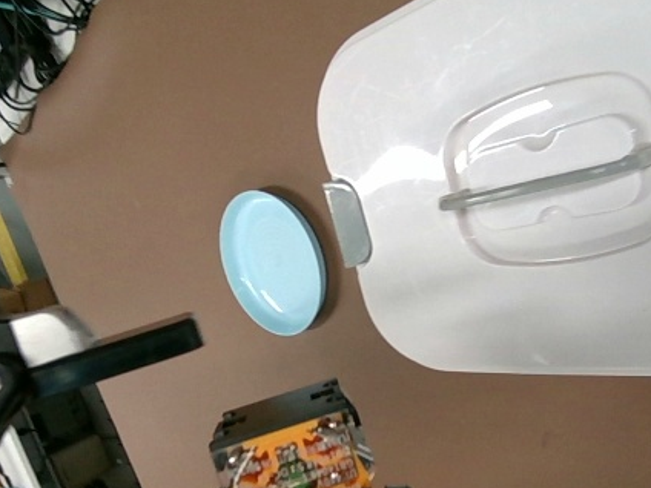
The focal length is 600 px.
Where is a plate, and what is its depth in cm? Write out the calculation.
Pixel: (269, 246)
Endpoints: (249, 192), (296, 333)
Apparent size = √((296 − 249)² + (333 − 192)²) = 149 px
True size ≈ 18.2 cm
Distance = focal length × true size ÷ apparent size = 600 × 18.2 ÷ 149 = 73.3 cm
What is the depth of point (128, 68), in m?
0.842
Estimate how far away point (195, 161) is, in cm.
80.2
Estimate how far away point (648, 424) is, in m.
0.492
